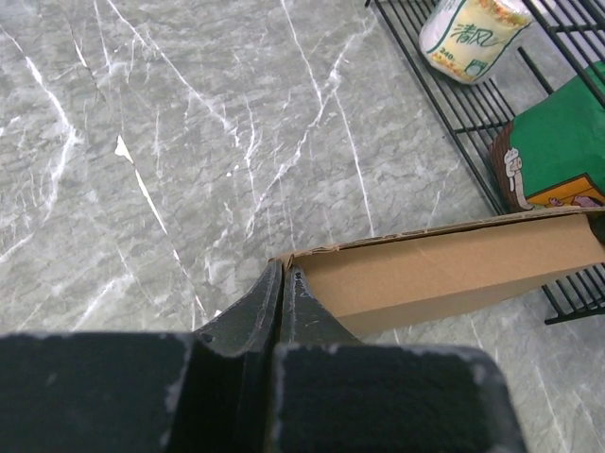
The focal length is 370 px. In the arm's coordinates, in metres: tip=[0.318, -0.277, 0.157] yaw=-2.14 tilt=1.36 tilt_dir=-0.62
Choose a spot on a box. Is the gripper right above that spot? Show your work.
Box: pixel (404, 278)
Spot straight below the gripper: (244, 337)
Offset right in the image ≈ 0.059 m
Offset up in the image ≈ 0.007 m
Image right, in the arm's axes = (cos(yaw), sin(yaw)) = (cos(-2.14), sin(-2.14)) = (-0.539, -0.842)
Image up, in the arm's axes = (-sin(yaw), cos(yaw)) = (0.842, -0.539)
Move = offset right × image right + offset up × image up = 0.059 × (-0.539, -0.842) + 0.007 × (0.842, -0.539) = (-0.026, -0.053) m
Target = tip + move = (0.318, -0.277) + (-0.026, -0.053) = (0.292, -0.330) m
Distance to move = √((-0.026)² + (-0.053)²) = 0.059 m
Lined up (within 0.02 m)? 0.059 ≥ 0.02, so no
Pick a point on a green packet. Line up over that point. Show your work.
Green packet: pixel (546, 155)
Spot straight below the gripper: (244, 337)
Offset right in the image ≈ 0.239 m
Offset up in the image ≈ 0.153 m
Image right, in the arm's axes = (cos(yaw), sin(yaw)) = (cos(-2.14), sin(-2.14)) = (-0.539, -0.842)
Image up, in the arm's axes = (-sin(yaw), cos(yaw)) = (0.842, -0.539)
Move = offset right × image right + offset up × image up = 0.239 × (-0.539, -0.842) + 0.153 × (0.842, -0.539) = (0.000, -0.284) m
Target = tip + move = (0.318, -0.277) + (0.000, -0.284) = (0.318, -0.561) m
Distance to move = √(0.000² + (-0.284)²) = 0.284 m
Lined up already (within 0.02 m)? 0.284 ≥ 0.02, so no
